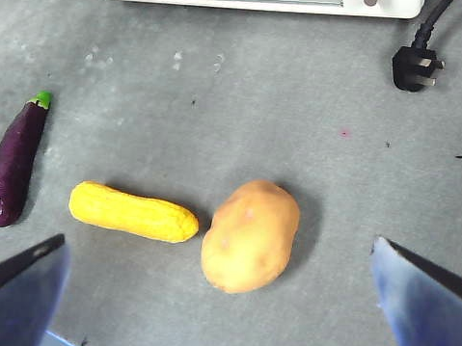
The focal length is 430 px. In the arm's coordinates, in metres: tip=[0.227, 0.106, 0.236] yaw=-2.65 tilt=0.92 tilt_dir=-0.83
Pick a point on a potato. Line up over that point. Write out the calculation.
Potato: at (247, 244)
Spot straight below the gripper: (311, 341)
Gap right in the picture ≈ -0.034 m
Gap up in the picture ≈ 0.058 m
Picture right, in the arm's axes = (cos(yaw), sin(yaw)) = (cos(-2.65), sin(-2.65)) = (-0.882, -0.472)
Picture up, in the arm's axes = (-sin(yaw), cos(yaw)) = (0.472, -0.882)
Move = gap right * picture right + gap up * picture up = -0.034 * (-0.882, -0.472) + 0.058 * (0.472, -0.882) = (0.057, -0.035) m
Goal = tip + move = (0.227, 0.106) + (0.057, -0.035) = (0.284, 0.071) m
Length of the move = sqrt(0.057^2 + (-0.035)^2) = 0.067 m
Lined up to begin with (within 0.02 m)? 0.067 >= 0.02, so no
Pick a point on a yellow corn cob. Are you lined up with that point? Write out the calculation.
Yellow corn cob: at (99, 205)
Spot straight below the gripper: (311, 341)
Gap right in the picture ≈ -0.175 m
Gap up in the picture ≈ 0.114 m
Picture right, in the arm's axes = (cos(yaw), sin(yaw)) = (cos(-2.65), sin(-2.65)) = (-0.882, -0.472)
Picture up, in the arm's axes = (-sin(yaw), cos(yaw)) = (0.472, -0.882)
Move = gap right * picture right + gap up * picture up = -0.175 * (-0.882, -0.472) + 0.114 * (0.472, -0.882) = (0.208, -0.018) m
Goal = tip + move = (0.227, 0.106) + (0.208, -0.018) = (0.435, 0.088) m
Length of the move = sqrt(0.208^2 + (-0.018)^2) = 0.209 m
Lined up (within 0.02 m)? 0.209 >= 0.02, so no
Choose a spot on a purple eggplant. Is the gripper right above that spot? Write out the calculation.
Purple eggplant: at (7, 181)
Spot straight below the gripper: (311, 341)
Gap right in the picture ≈ -0.294 m
Gap up in the picture ≈ 0.158 m
Picture right, in the arm's axes = (cos(yaw), sin(yaw)) = (cos(-2.65), sin(-2.65)) = (-0.882, -0.472)
Picture up, in the arm's axes = (-sin(yaw), cos(yaw)) = (0.472, -0.882)
Move = gap right * picture right + gap up * picture up = -0.294 * (-0.882, -0.472) + 0.158 * (0.472, -0.882) = (0.334, -0.001) m
Goal = tip + move = (0.227, 0.106) + (0.334, -0.001) = (0.561, 0.105) m
Length of the move = sqrt(0.334^2 + (-0.001)^2) = 0.334 m
Lined up (within 0.02 m)? 0.334 >= 0.02, so no
